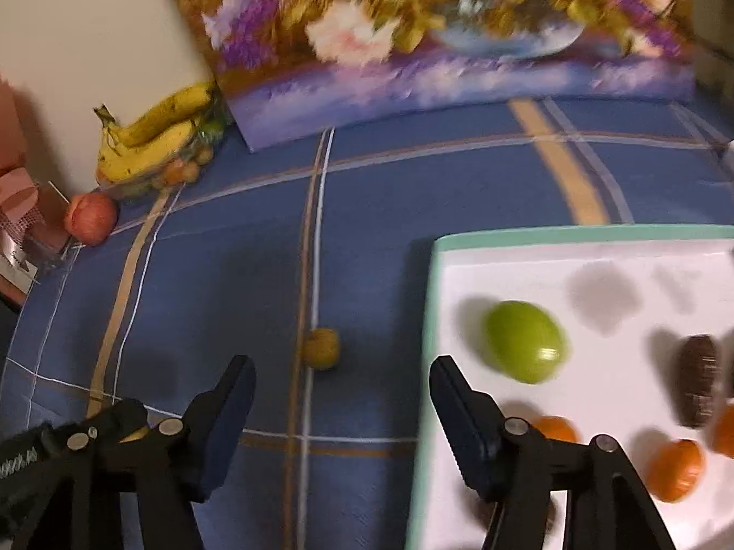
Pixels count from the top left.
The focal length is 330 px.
> With pixel x growing to the right, is the x of the green fruit at pixel (526, 341) minus the x of the loose tan fruit at pixel (321, 348) negative or positive?
Positive.
> To swap the loose tan fruit at pixel (321, 348) and the green fruit at pixel (526, 341), which way should someone at the camera slide the loose tan fruit at pixel (321, 348), right or left?
Right.
